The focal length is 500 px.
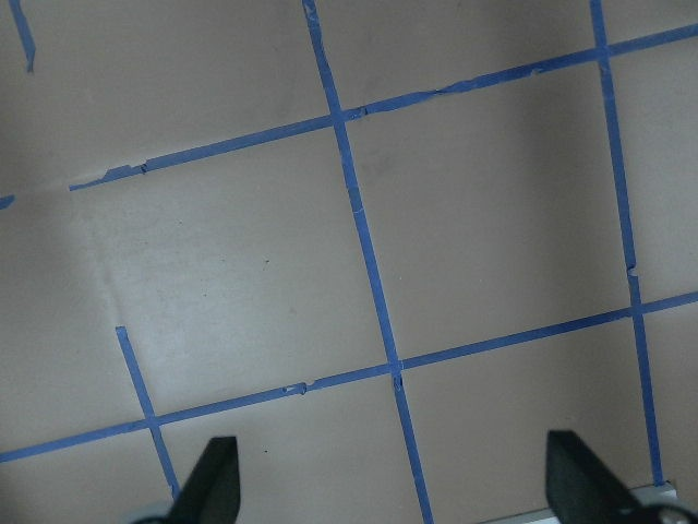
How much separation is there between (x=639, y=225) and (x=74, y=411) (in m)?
0.572

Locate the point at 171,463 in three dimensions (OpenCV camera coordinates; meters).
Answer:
(-0.185, 0.207, 0.509)

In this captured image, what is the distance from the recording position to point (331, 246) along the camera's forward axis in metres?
0.468

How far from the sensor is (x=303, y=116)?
0.446 metres

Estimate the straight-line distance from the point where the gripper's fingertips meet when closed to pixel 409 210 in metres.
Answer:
0.323

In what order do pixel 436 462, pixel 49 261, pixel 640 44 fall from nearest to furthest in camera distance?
1. pixel 640 44
2. pixel 49 261
3. pixel 436 462

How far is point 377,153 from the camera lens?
0.453 meters

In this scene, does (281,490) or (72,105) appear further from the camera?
(281,490)

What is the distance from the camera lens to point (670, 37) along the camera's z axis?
0.436 meters

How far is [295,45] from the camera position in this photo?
17.10 inches

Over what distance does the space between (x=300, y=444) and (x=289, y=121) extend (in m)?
0.314

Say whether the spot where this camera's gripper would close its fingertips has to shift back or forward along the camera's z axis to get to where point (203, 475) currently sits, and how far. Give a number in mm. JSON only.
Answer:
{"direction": "back", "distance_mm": 38}

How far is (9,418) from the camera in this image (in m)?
0.498

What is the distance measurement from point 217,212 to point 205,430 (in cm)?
21.9

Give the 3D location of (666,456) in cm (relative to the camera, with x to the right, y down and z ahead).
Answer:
(32.0, 20.3, 51.4)

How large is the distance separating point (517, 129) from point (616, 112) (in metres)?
0.089

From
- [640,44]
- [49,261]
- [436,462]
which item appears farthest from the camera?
[436,462]

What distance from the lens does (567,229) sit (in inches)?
18.41

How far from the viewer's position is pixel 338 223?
1.524 ft

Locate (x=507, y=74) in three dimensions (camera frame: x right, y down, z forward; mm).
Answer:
(133, -161, 441)

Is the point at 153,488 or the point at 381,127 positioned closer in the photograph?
the point at 381,127

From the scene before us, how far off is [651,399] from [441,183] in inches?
11.97

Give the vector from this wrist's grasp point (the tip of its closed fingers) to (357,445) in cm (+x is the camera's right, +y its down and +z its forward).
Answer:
(-0.9, 12.8, 34.8)

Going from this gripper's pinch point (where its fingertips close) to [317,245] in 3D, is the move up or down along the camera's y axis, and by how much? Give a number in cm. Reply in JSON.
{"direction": "up", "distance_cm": 7.3}

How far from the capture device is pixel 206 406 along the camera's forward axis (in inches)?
19.60

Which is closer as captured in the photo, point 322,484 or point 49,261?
point 49,261

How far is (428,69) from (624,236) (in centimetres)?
23.8
